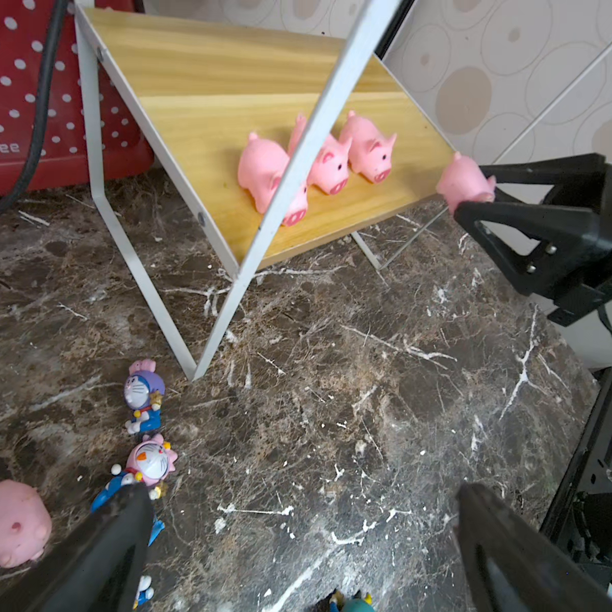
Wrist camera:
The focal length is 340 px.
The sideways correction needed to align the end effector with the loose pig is 16.9 cm left.
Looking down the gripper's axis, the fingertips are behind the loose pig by 6.2 cm.
